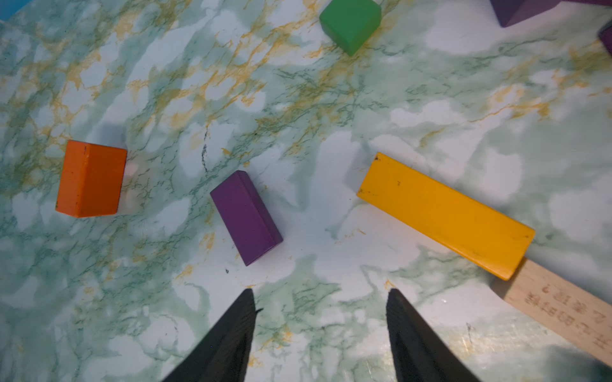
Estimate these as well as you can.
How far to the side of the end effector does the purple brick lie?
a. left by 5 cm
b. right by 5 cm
a
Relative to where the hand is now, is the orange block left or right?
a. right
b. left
b
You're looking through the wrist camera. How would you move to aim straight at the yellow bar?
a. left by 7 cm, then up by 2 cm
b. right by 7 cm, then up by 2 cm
b
